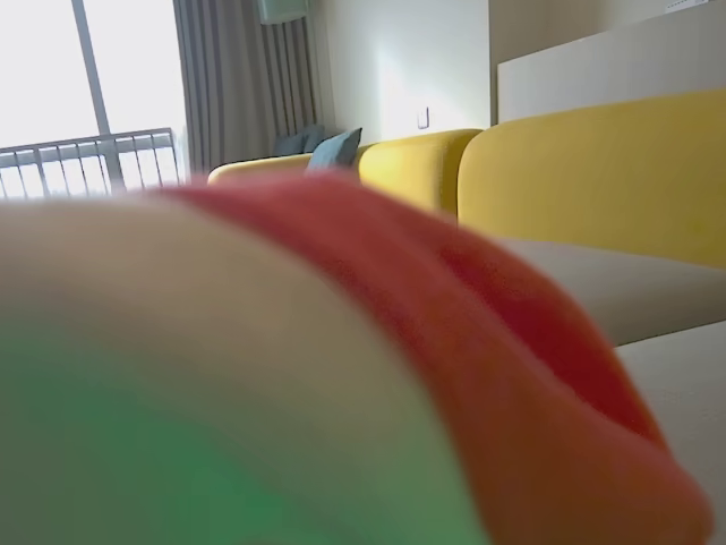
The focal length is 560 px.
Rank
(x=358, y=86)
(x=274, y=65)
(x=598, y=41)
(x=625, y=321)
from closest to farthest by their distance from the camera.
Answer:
(x=625, y=321) < (x=598, y=41) < (x=358, y=86) < (x=274, y=65)

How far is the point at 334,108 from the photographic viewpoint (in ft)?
12.882

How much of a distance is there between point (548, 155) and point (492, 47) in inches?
40.64

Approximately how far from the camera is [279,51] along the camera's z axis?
4.017m

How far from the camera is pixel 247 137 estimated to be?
13.137ft

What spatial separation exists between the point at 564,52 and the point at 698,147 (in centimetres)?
101.0

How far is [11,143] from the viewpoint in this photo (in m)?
3.457

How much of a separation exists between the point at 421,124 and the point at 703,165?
1.882 meters

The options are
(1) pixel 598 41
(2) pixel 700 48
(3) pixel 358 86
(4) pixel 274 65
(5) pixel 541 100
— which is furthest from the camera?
(4) pixel 274 65

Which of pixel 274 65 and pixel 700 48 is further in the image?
pixel 274 65

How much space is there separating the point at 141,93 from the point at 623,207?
340.4 cm

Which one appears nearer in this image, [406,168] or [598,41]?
[598,41]

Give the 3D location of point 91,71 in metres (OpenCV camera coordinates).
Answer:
(-1.811, -1.343, 3.626)

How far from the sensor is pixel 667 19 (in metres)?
1.712

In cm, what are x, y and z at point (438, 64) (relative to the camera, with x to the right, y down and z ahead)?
(33.4, -95.4, 274.8)

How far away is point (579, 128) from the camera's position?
1493 mm

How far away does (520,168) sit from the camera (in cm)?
170.1

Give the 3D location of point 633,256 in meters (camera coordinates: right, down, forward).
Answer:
(0.541, -0.028, 1.231)

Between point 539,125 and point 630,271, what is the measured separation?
68.0 cm

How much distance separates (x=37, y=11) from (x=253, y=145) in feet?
5.271

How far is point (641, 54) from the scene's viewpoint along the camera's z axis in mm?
1809

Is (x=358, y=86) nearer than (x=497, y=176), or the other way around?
(x=497, y=176)

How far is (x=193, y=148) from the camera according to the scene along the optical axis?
3847 millimetres
